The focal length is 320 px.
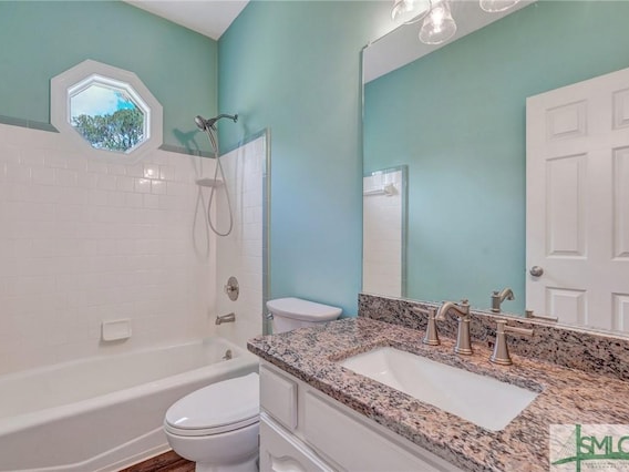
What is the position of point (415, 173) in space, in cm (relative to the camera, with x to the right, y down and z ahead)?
(39, -24, 123)

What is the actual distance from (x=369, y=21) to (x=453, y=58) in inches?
18.3

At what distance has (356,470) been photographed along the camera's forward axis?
26.6 inches

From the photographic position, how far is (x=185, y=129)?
2.45m

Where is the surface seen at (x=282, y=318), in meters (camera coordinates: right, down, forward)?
(-0.16, 0.42, 1.60)

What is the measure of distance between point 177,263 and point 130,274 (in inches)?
13.0

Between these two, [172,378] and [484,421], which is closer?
[484,421]

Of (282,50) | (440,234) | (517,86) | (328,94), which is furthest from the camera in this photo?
(282,50)

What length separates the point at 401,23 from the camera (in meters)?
1.24

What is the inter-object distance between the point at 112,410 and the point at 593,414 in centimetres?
181

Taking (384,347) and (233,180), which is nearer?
(384,347)

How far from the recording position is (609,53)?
0.80m

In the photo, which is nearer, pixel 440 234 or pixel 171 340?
pixel 440 234

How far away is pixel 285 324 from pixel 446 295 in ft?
2.67

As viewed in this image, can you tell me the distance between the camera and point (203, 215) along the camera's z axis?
255 cm

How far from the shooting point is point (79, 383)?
197cm

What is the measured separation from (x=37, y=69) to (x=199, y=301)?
6.00 feet

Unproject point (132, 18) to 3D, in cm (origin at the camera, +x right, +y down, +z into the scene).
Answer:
(-129, -153, 220)

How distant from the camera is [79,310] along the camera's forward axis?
2.01m

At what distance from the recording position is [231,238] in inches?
94.0

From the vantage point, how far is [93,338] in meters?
2.07

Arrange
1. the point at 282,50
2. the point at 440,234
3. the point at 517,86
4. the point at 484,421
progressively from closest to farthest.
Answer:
the point at 484,421
the point at 517,86
the point at 440,234
the point at 282,50

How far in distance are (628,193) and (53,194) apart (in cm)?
265
